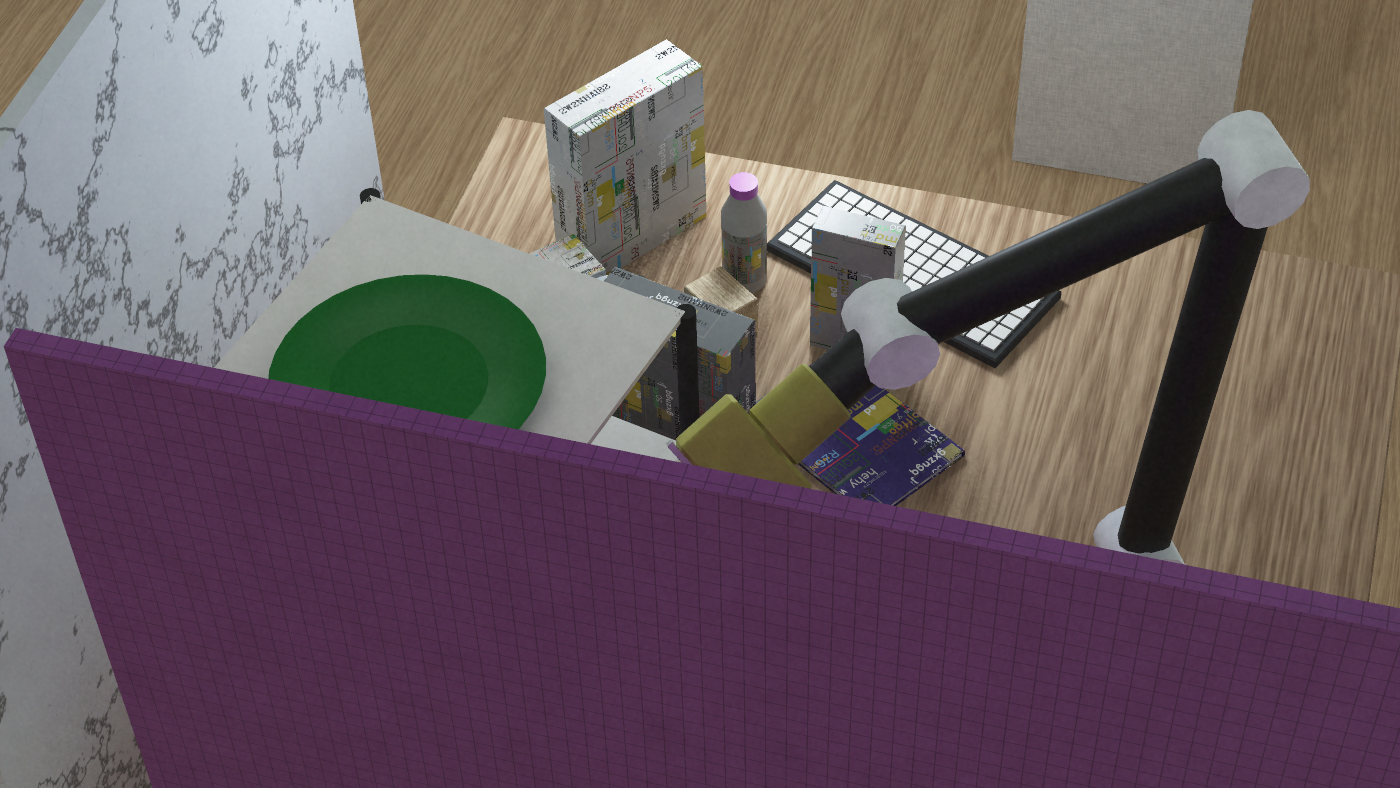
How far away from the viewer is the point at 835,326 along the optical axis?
101.12 inches

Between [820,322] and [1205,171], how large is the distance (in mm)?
708

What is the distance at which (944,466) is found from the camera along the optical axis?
248.2 centimetres

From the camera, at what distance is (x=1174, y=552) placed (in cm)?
224.5

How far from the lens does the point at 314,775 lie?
2154 mm

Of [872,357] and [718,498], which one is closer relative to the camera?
[718,498]

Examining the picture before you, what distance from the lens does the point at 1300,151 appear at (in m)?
3.97

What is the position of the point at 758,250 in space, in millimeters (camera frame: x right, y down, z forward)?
(63, -154, 2618)

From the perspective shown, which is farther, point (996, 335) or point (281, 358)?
point (996, 335)

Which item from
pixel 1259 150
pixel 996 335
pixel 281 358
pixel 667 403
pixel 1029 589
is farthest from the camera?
pixel 996 335

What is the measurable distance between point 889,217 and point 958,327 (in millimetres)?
705

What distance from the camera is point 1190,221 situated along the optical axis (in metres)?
1.94

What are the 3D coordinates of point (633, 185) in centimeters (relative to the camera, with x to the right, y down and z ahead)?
(-7.1, -22.4, 261.8)

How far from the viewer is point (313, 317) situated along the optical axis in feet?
6.94

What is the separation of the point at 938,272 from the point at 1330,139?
5.125 ft

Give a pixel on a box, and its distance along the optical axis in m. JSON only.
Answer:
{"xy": [629, 156], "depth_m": 2.585}

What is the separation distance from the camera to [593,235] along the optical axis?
2.62m

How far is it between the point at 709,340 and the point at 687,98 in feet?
1.24
